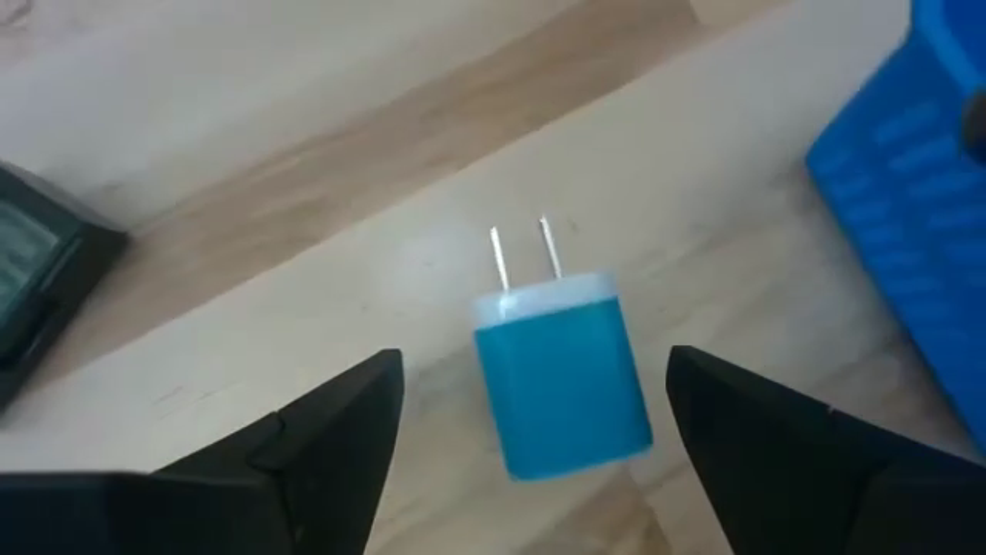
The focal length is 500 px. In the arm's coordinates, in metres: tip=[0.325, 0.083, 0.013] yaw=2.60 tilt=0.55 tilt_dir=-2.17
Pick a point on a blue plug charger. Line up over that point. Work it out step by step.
Blue plug charger: at (563, 378)
Going straight down, the gripper lands at: (542, 369)
Offset right in the image ≈ 0.004 m
Offset up in the image ≈ -0.002 m
Image right, in the arm's axes = (cos(yaw), sin(yaw)) = (cos(2.60), sin(2.60)) = (-0.857, 0.516)
Image up, in the arm's axes = (-sin(yaw), cos(yaw)) = (-0.516, -0.857)
Move = offset right * image right + offset up * image up = 0.004 * (-0.857, 0.516) + (-0.002) * (-0.516, -0.857) = (-0.002, 0.004) m
New position = tip + move = (0.325, 0.083) + (-0.002, 0.004) = (0.323, 0.087) m
Length of the move = sqrt((-0.002)^2 + 0.004^2) = 0.004 m
Lined up before the move (within 0.02 m)? 0.004 < 0.02, so yes
